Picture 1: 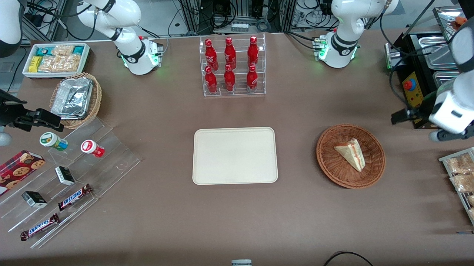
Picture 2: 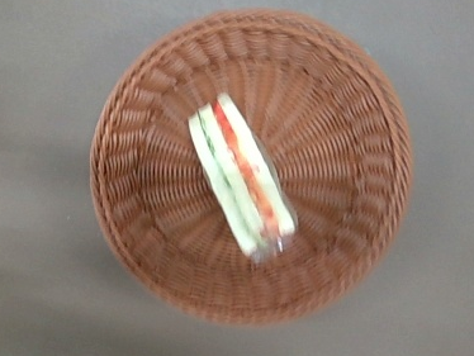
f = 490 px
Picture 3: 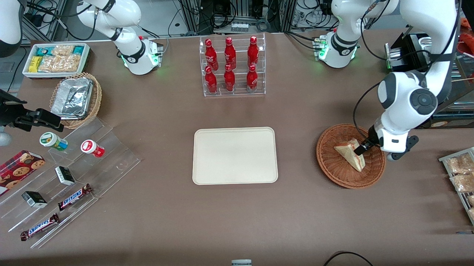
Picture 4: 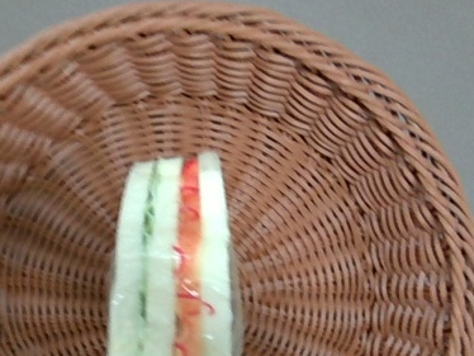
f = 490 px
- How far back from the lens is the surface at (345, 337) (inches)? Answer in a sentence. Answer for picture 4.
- The depth is 11.1 inches.
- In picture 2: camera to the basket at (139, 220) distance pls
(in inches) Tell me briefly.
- 19.5 inches.
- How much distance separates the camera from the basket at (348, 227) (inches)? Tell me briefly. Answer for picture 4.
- Maybe 11.1 inches.
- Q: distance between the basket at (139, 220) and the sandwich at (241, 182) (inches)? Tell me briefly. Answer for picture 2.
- 5.4 inches or so.
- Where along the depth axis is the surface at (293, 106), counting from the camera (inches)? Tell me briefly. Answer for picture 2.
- About 19.2 inches from the camera.
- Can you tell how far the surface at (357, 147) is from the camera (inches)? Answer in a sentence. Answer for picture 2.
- The surface at (357, 147) sits about 19.6 inches away.
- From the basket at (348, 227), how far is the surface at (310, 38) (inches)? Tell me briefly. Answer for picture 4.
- About 4.2 inches, straight-line.
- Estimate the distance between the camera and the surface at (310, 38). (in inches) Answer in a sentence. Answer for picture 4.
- I'd estimate 9.2 inches.
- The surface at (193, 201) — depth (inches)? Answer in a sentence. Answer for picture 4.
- The camera is 8.2 inches from the surface at (193, 201).
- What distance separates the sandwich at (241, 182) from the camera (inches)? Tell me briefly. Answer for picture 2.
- Maybe 16.3 inches.
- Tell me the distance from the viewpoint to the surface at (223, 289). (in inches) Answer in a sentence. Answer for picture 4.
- It's roughly 7.4 inches from the lens.
